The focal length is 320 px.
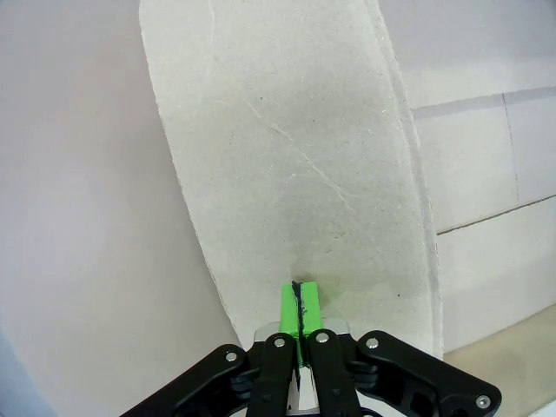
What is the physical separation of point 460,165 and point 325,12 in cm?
15.4

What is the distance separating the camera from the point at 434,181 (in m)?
0.212

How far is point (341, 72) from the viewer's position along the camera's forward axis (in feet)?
0.432

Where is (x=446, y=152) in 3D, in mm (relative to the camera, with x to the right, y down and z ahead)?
(126, -45, 207)

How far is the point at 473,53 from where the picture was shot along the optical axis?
0.611 feet

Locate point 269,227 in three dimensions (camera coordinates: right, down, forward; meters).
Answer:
(-0.003, 0.007, 0.156)

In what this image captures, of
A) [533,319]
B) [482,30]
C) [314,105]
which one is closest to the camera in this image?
[314,105]

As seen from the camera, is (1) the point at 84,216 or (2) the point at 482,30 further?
(1) the point at 84,216

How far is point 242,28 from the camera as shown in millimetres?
132

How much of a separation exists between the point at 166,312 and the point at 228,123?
181 mm

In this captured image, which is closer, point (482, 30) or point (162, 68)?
point (162, 68)

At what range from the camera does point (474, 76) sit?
0.626ft

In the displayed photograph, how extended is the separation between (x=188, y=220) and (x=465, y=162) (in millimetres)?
216

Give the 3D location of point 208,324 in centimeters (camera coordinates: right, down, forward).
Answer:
(-5.7, 9.5, 25.1)

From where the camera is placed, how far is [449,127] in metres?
0.202

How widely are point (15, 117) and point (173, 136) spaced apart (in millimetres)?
217

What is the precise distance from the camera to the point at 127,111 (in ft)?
0.698

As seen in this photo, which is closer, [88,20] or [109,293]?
[88,20]

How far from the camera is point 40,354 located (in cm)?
28.5

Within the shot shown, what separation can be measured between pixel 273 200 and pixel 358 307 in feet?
0.241

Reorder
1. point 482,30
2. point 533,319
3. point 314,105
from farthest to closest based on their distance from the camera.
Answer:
point 533,319 > point 482,30 > point 314,105

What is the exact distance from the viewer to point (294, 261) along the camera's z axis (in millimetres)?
159

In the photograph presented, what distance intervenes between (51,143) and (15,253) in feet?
0.448
